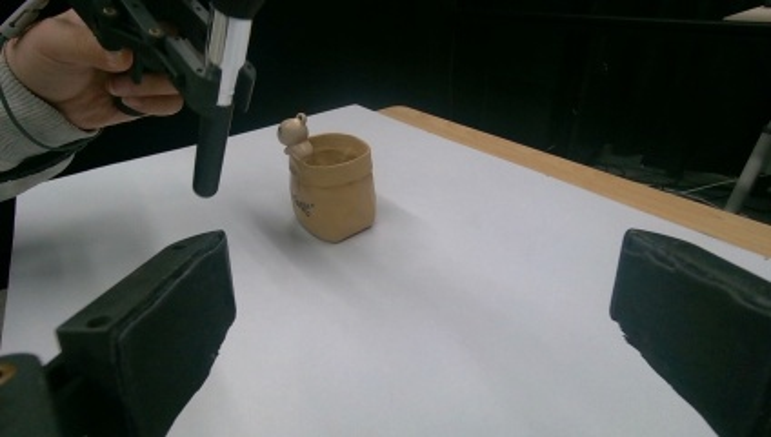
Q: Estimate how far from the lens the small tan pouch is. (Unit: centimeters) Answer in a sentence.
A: The camera's distance to the small tan pouch comes out to 33.1cm.
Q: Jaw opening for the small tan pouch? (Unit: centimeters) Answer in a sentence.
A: The small tan pouch is approximately 7.6cm in width.
